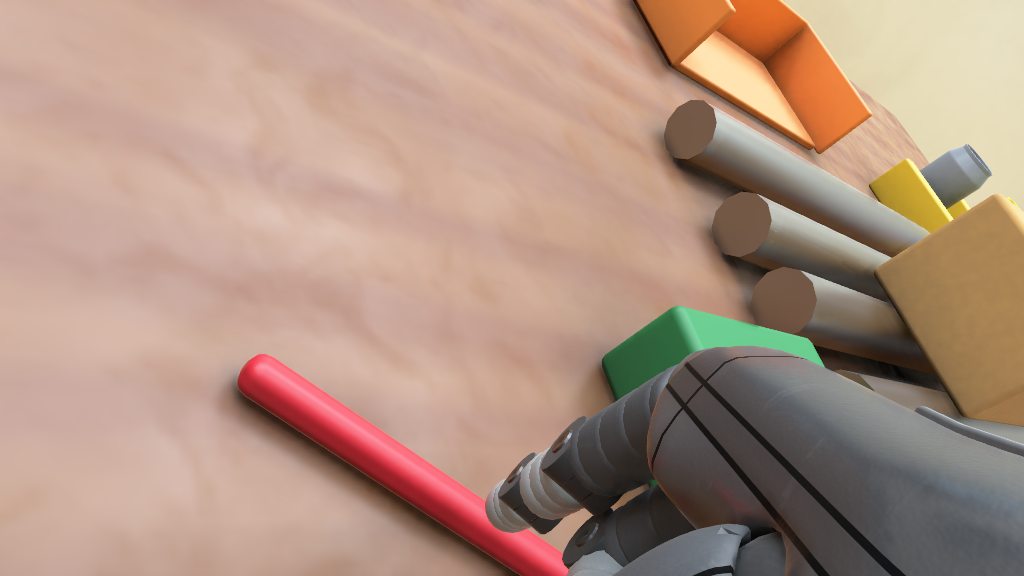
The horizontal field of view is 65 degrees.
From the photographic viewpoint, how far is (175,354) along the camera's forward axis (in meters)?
0.181

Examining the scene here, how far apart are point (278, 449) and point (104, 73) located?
113 mm

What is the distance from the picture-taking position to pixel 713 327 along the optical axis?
0.281m

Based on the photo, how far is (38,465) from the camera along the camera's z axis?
5.86 inches

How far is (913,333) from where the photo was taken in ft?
1.513

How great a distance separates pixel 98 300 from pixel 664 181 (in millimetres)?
326

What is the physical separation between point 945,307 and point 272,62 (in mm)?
381

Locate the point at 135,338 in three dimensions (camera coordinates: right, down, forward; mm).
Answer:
(-83, 11, 177)

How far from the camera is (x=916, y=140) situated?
264.6 cm

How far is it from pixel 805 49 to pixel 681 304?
0.480 meters

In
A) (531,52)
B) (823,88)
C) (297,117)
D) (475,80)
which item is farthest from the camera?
(823,88)

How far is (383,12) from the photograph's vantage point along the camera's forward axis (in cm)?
33.8

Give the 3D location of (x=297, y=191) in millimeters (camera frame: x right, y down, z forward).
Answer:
(-64, -29, 239)

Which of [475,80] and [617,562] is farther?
[475,80]

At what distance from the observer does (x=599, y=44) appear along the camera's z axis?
50.3 centimetres

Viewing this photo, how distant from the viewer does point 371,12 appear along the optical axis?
33.1cm

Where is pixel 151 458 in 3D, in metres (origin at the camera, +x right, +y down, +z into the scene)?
(-0.073, 0.035, 0.164)

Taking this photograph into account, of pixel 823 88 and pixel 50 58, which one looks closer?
pixel 50 58

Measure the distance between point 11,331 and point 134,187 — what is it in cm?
5.3

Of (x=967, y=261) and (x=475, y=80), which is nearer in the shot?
(x=475, y=80)

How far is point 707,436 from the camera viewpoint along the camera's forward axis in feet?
0.313

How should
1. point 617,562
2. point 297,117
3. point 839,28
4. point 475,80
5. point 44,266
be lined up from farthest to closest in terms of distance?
point 839,28, point 475,80, point 297,117, point 44,266, point 617,562

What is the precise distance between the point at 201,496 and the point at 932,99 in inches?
115.27
